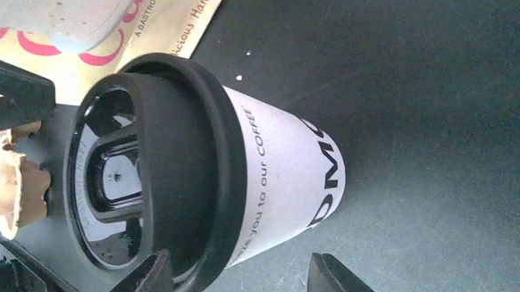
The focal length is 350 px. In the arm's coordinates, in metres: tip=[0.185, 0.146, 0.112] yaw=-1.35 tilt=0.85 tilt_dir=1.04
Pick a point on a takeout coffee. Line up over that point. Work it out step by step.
Takeout coffee: pixel (279, 175)
Where the gripper would land: (375, 227)
Error right in the picture ~ -0.006 m
Error up in the picture ~ 0.027 m
Picture right, in the arm's axes = (cos(yaw), sin(yaw)) = (cos(-1.35), sin(-1.35)) = (0.219, -0.976)
Picture up, in the arm's axes = (-sin(yaw), cos(yaw)) = (0.976, 0.219)
Move = error right * picture right + error up * picture up = -0.006 * (0.219, -0.976) + 0.027 * (0.976, 0.219) = (0.025, 0.012) m
Target = tip + move = (0.185, 0.146) + (0.025, 0.012) = (0.210, 0.158) m
Length of the move = sqrt(0.025**2 + 0.012**2) = 0.028 m
Already lined up (within 0.02 m)? 0.028 >= 0.02, so no
